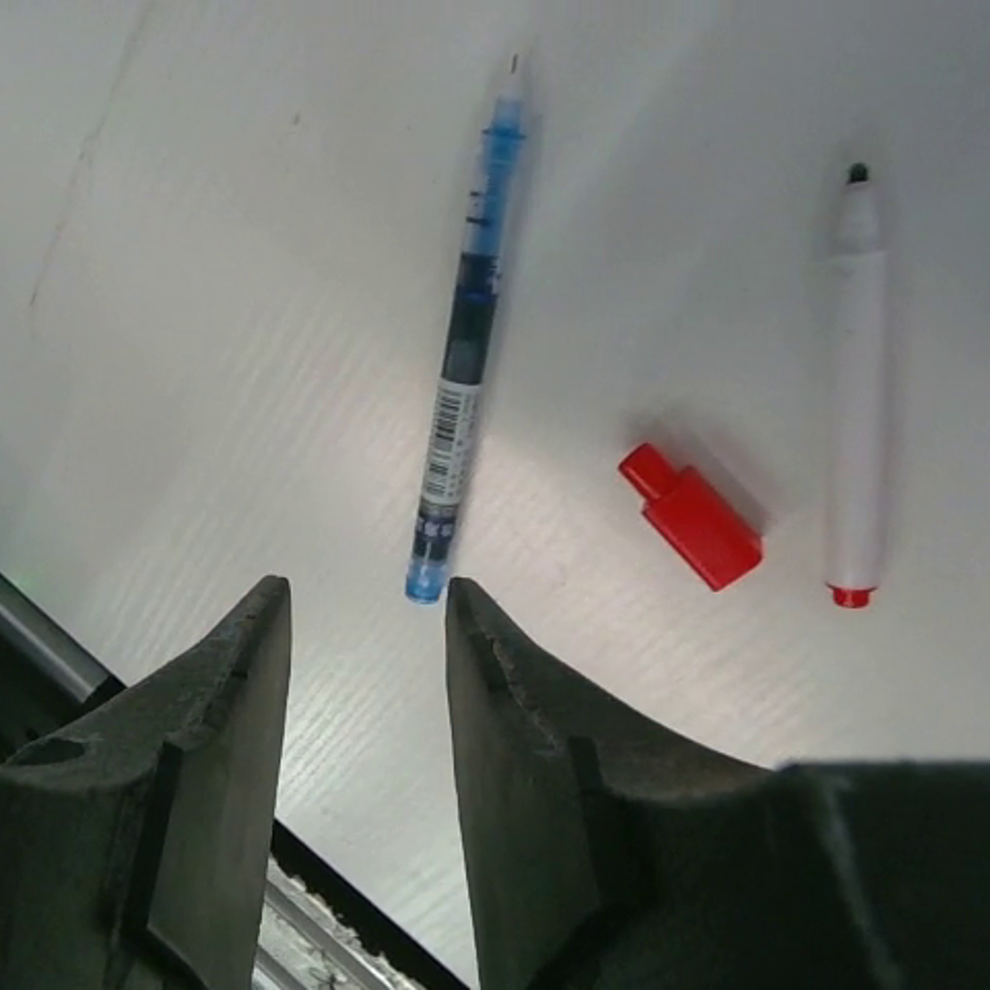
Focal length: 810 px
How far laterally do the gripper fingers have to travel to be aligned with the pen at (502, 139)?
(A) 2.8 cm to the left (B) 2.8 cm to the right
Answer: B
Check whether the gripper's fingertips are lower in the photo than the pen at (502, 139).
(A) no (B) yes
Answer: B
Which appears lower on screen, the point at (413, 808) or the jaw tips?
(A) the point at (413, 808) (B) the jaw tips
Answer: A
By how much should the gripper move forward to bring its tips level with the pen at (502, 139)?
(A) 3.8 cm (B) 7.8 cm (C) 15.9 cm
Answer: B
